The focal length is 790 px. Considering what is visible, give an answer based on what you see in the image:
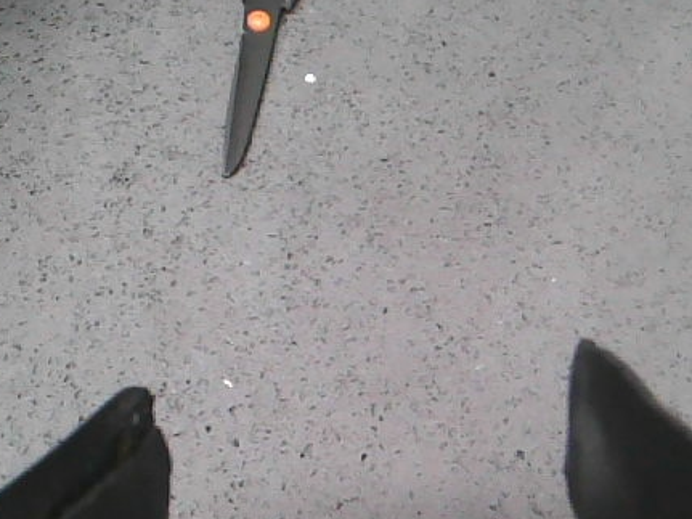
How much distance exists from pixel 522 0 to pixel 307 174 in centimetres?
15.0

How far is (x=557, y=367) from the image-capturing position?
284 millimetres

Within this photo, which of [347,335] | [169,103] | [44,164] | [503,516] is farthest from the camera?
[169,103]

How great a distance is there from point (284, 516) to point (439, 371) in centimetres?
7.1

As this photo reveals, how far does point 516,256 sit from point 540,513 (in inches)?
3.72

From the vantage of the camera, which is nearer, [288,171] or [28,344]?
[28,344]

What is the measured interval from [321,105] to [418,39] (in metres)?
0.061

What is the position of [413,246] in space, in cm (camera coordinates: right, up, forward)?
(2.6, 0.5, 30.2)

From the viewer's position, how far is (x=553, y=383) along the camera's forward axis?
28.1cm

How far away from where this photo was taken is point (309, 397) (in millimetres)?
269

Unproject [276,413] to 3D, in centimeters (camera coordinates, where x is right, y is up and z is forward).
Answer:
(-2.3, -5.1, 26.5)

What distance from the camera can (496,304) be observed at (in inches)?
11.56

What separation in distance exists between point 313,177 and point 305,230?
25 millimetres

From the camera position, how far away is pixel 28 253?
0.930 feet

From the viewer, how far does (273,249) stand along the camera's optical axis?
0.295 m

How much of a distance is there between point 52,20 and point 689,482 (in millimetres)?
325

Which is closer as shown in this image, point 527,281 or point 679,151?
point 527,281

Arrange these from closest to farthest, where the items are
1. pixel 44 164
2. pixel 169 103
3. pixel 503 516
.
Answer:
pixel 503 516
pixel 44 164
pixel 169 103

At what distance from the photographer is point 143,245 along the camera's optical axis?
29.0 centimetres

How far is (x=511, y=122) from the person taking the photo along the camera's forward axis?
33.8cm

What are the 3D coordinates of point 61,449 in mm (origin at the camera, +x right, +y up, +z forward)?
(-33, -22, 95)

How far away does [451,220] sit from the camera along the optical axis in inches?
12.18

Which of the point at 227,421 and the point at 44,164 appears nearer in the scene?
the point at 227,421
